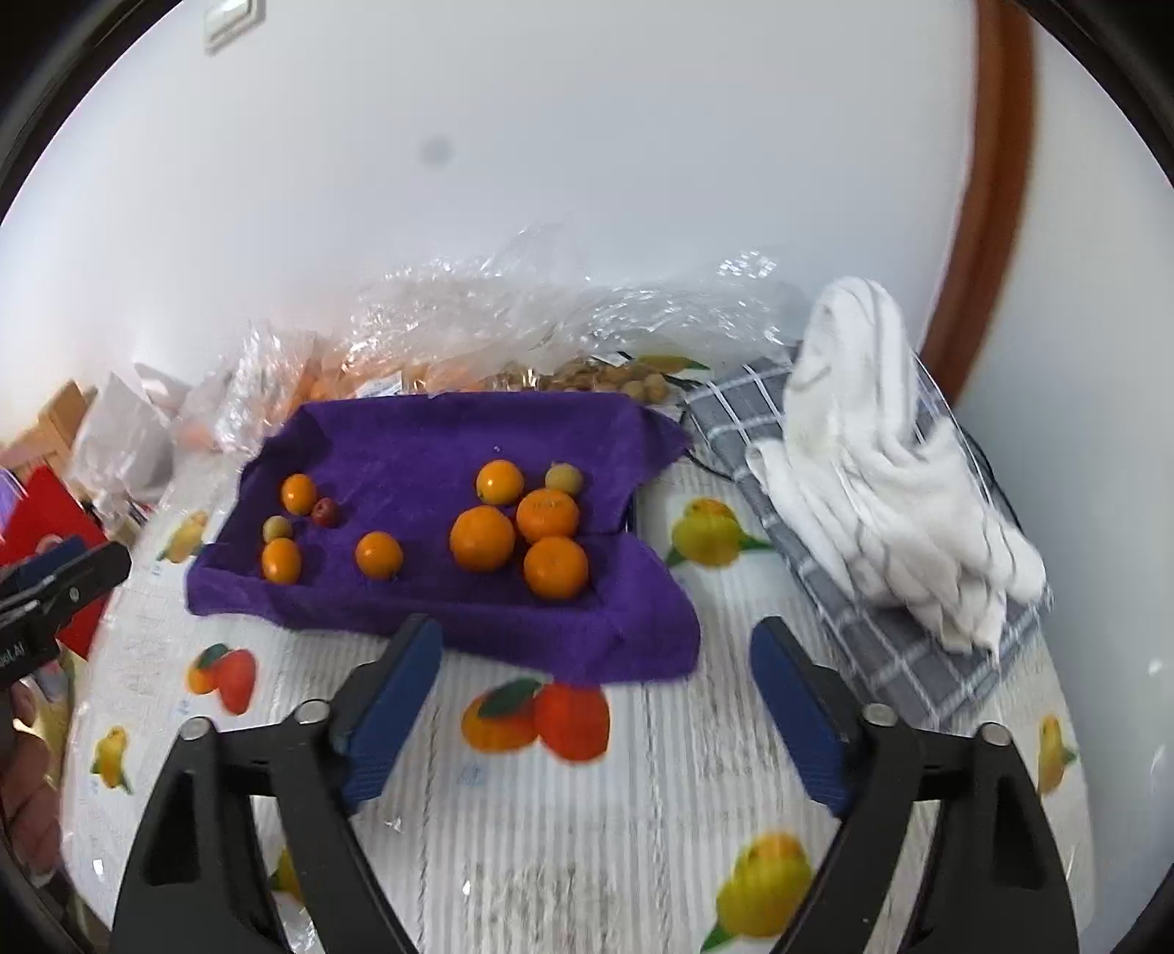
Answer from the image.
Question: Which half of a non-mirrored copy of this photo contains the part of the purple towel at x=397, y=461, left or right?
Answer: left

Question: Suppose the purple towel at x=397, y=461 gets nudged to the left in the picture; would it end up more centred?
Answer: no

